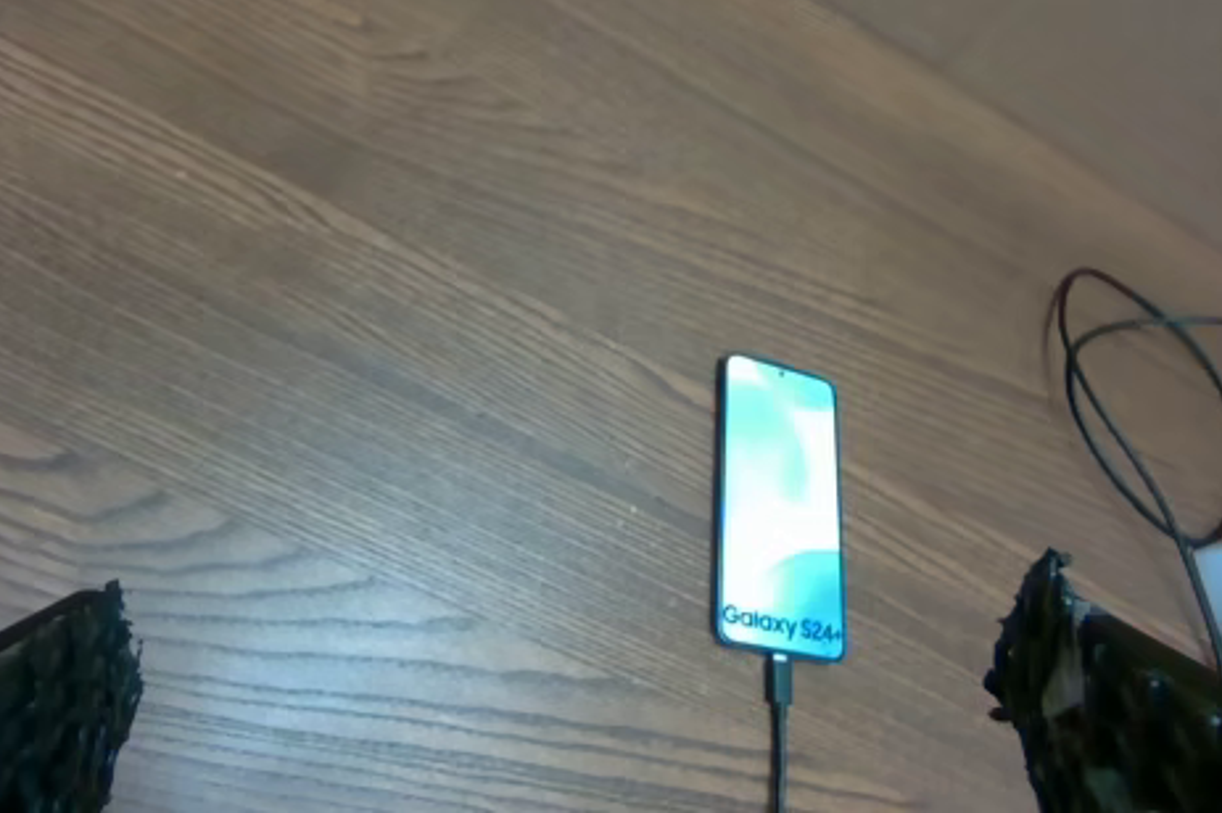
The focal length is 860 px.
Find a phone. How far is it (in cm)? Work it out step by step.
Position in the image: (779, 407)
Opposite edges: (781, 365), (781, 650)
Size in the image = 650 − 365 = 285 px
Actual size ≈ 15.3 cm
Depth = focal length × actual size / size in the image = 860 × 15.3 / 285 = 46.2 cm
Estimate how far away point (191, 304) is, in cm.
38.3
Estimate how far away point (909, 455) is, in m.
0.51
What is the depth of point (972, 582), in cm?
49.6
